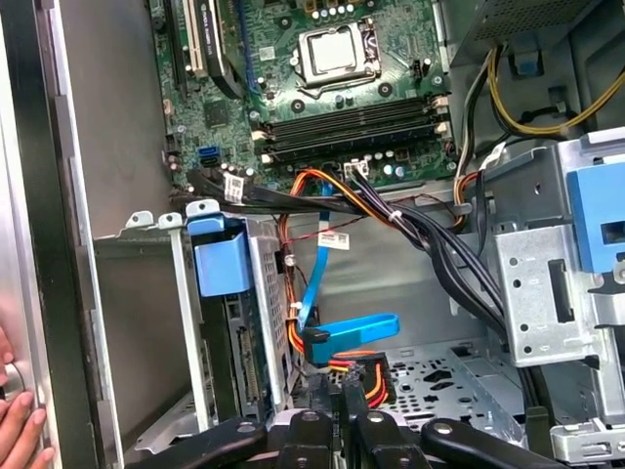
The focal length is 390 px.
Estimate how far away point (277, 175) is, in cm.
33.3
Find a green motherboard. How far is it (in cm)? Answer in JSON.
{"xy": [381, 114], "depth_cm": 31.8}
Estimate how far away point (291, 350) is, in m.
0.254
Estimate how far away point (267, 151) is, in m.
0.317
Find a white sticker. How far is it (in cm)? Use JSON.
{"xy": [333, 239], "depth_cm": 28.8}
